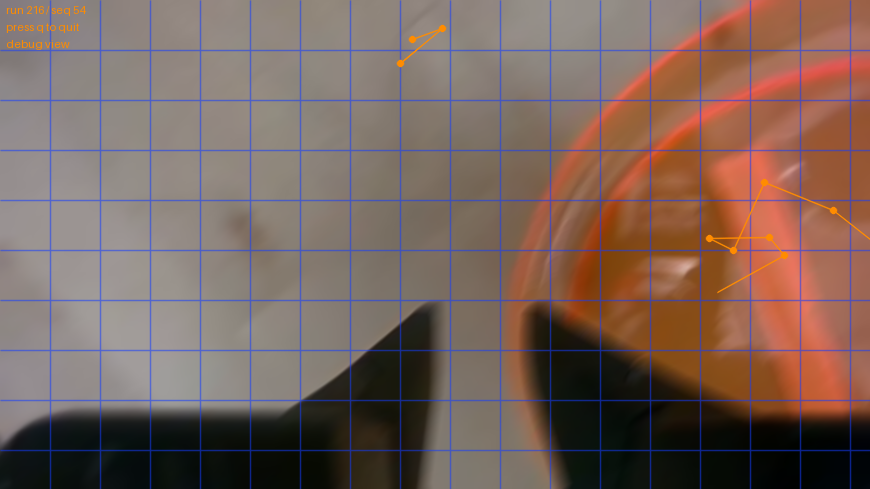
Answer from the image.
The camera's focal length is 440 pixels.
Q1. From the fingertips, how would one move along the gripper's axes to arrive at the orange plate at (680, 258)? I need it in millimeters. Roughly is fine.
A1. 50 right, 15 up, 5 forward

